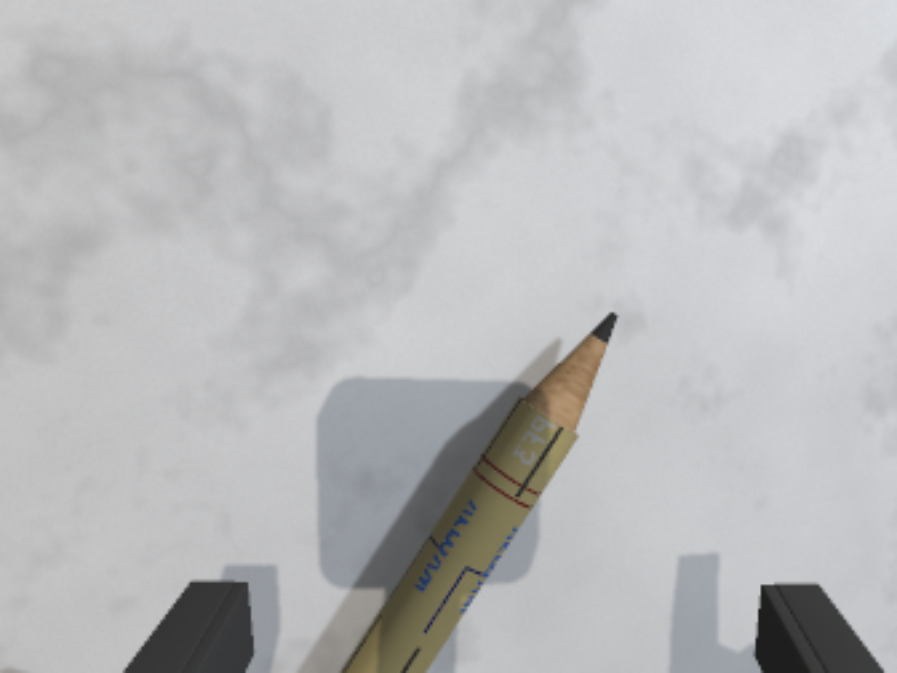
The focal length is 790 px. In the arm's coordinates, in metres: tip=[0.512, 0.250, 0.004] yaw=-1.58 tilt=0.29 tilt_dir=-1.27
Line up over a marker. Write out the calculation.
Marker: at (455, 559)
Going straight down, the gripper lands at: (472, 560)
Offset right in the image ≈ -0.004 m
Offset up in the image ≈ 0.001 m
Image right, in the arm's axes = (cos(yaw), sin(yaw)) = (cos(-1.58), sin(-1.58)) = (-0.009, -1.000)
Image up, in the arm's axes = (-sin(yaw), cos(yaw)) = (1.000, -0.009)
Move = offset right × image right + offset up × image up = -0.004 × (-0.009, -1.000) + 0.001 × (1.000, -0.009) = (0.001, 0.004) m
Target = tip + move = (0.512, 0.250) + (0.001, 0.004) = (0.513, 0.254) m
Length of the move = √(0.001² + 0.004²) = 0.004 m
Already lined up (within 0.02 m)? 0.004 < 0.02, so yes
